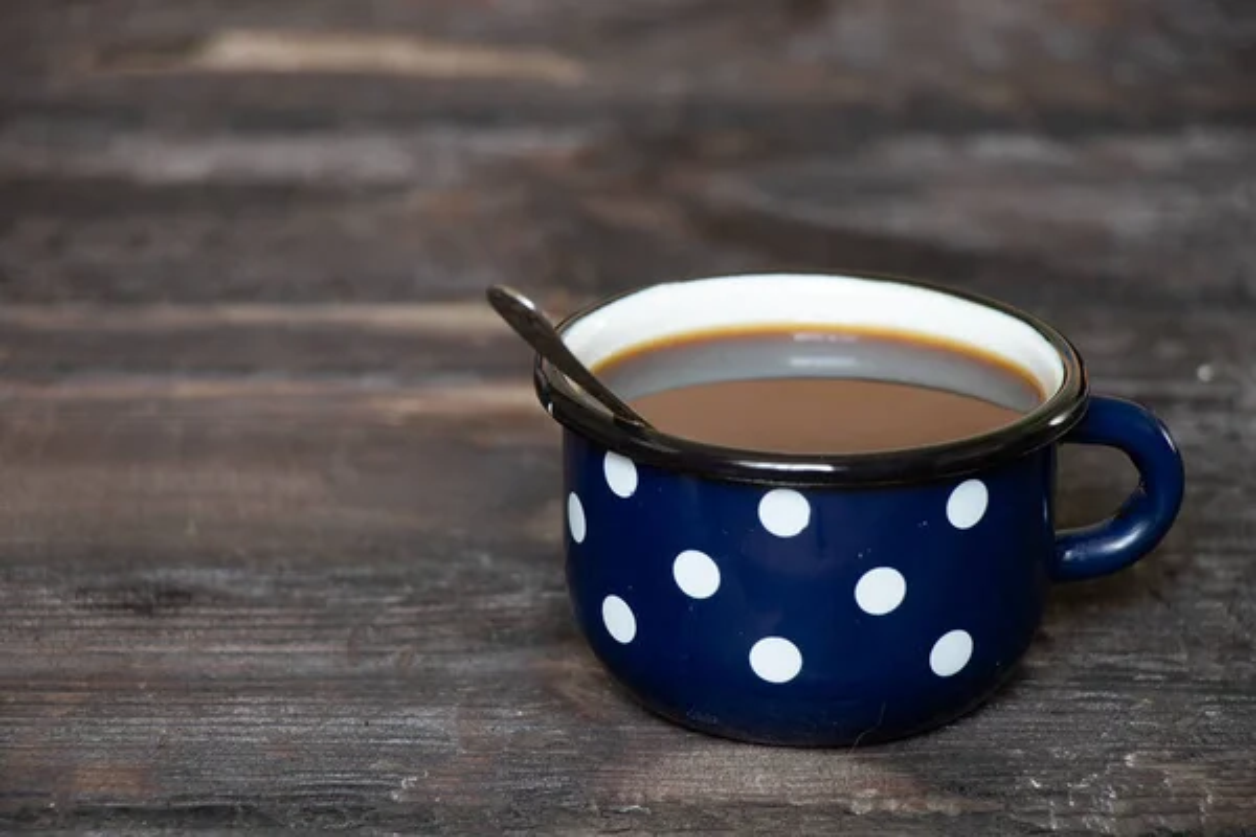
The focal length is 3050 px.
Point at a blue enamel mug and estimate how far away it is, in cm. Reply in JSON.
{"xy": [832, 532], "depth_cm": 50.3}
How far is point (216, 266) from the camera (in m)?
0.823
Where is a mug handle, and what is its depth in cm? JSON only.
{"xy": [1137, 505], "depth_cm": 54.6}
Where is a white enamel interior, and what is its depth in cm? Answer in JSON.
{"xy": [811, 312], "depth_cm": 58.0}
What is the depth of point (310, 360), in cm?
73.8
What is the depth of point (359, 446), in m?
0.674
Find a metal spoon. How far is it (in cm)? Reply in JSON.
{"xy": [555, 348], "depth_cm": 53.3}
